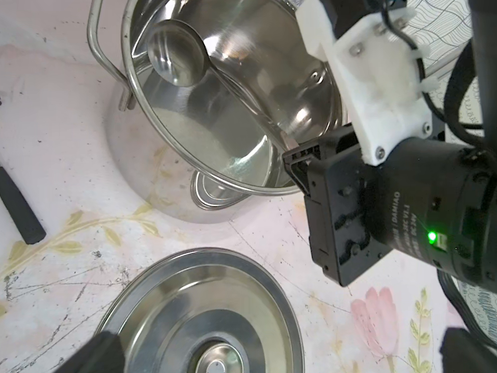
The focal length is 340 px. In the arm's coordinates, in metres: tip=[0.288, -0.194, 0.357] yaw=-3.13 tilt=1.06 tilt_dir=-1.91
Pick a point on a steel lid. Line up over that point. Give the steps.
Steel lid: pixel (203, 321)
Spot straight below the gripper: (113, 353)
Offset right in the image ≈ 0.089 m
Offset up in the image ≈ 0.031 m
Image right, in the arm's axes = (cos(yaw), sin(yaw)) = (cos(-3.13), sin(-3.13)) = (-1.000, -0.012)
Image up, in the arm's axes = (-sin(yaw), cos(yaw)) = (0.012, -1.000)
Move = offset right × image right + offset up × image up = 0.089 × (-1.000, -0.012) + 0.031 × (0.012, -1.000) = (-0.089, -0.032) m
New position = tip + move = (0.288, -0.194) + (-0.089, -0.032) = (0.199, -0.226) m
Distance to move = √((-0.089)² + (-0.032)²) = 0.095 m
Already lined up (within 0.02 m)? 0.095 ≥ 0.02, so no
